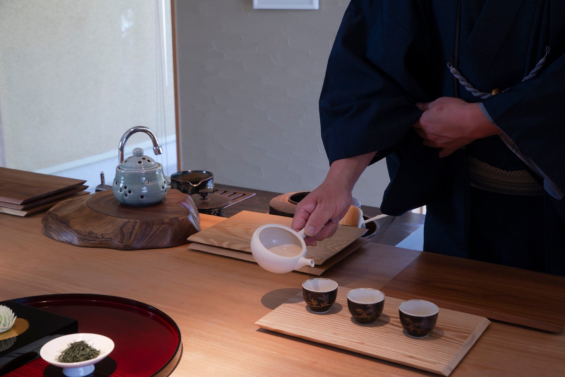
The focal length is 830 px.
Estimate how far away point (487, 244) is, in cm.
185.5
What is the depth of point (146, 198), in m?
1.922
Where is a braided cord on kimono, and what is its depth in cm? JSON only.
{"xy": [493, 93], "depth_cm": 167.7}
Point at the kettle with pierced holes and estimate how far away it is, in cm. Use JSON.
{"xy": [140, 174], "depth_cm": 191.9}
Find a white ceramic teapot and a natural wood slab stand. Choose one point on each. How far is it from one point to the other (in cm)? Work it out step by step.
White ceramic teapot: pixel (279, 248), depth ≈ 157.8 cm
Natural wood slab stand: pixel (122, 222), depth ≈ 183.4 cm
Difference in the image plane ≈ 35.3 cm
Depth difference = 183.4 - 157.8 = 25.6 cm
Total distance = √(difference in the image plane² + depth difference²) = √(35.3² + 25.6²) = 43.6 cm
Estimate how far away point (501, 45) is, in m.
1.662
